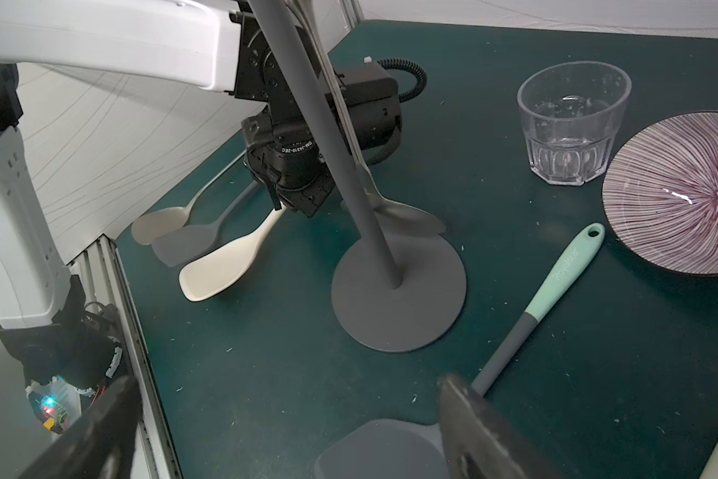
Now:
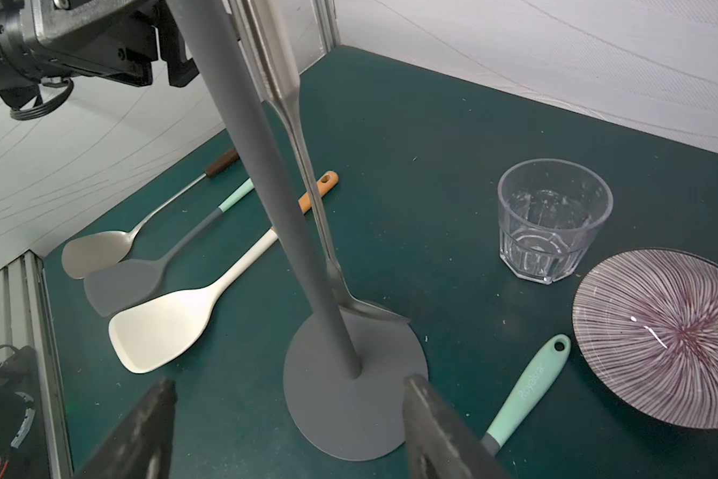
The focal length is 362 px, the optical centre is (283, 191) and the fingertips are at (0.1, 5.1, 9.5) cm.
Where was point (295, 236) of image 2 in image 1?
[323, 128]
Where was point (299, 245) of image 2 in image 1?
[328, 140]
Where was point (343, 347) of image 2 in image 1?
[385, 263]
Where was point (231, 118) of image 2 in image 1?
[261, 9]
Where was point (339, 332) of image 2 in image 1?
[382, 251]
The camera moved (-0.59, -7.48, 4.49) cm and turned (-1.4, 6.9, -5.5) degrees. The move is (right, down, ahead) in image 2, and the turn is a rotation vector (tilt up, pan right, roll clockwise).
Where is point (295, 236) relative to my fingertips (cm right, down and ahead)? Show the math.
In image 1: (323, 128)
Lens distortion: small, but non-square pixels can throw off triangulation
Estimated depth ≈ 21.1 cm
Right of the camera ≈ 0.7 cm
Down from the camera ≈ 2.4 cm
From the fingertips = (right, down, depth) − fingertips = (0.7, 2.4, 21.1) − (0.1, 5.1, 9.5) = (0.6, -2.7, 11.6) cm
Between the fingers? no
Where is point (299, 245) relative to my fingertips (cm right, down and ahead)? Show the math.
In image 1: (328, 140)
Lens distortion: small
Without the rotation = (328, 140) rotated by (1.4, -6.9, 5.5) degrees = (289, 134)
Shift in y = 134 − 245 = -111 px
Pixels from centre = 134 − 191 = -57 px
Depth = (focal length × move down − pixels from centre × move ahead) ÷ shift = (362 × (-7.48) − (-57) × 4.49) ÷ (-111) = (-2707.76 − (-255.93)) ÷ (-111) = -2451.83 ÷ (-111) = 22.1 cm
Right of the camera ≈ 1.0 cm
Down from the camera ≈ 3.1 cm
From the fingertips = (right, down, depth) − fingertips = (1.0, 3.1, 22.1) − (0.1, 5.1, 9.5) = (0.9, -2.0, 12.6) cm
Between the fingers? no
